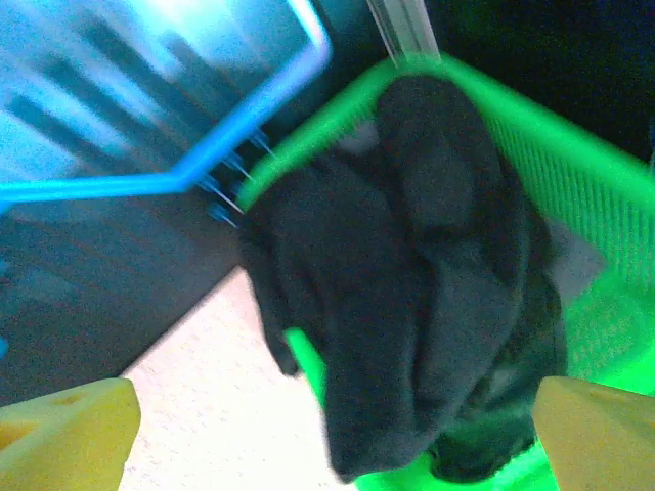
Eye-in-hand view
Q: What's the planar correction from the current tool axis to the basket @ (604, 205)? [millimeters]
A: right 191 mm, down 23 mm
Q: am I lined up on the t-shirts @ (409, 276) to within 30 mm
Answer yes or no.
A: no
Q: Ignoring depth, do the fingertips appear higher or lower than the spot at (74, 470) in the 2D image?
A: higher
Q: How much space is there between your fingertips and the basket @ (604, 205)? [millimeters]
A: roughly 275 mm
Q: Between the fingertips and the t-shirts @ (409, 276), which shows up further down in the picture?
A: the fingertips
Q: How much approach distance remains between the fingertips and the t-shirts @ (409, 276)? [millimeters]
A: roughly 149 mm
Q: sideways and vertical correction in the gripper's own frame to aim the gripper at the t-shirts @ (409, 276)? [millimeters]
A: right 48 mm, down 54 mm
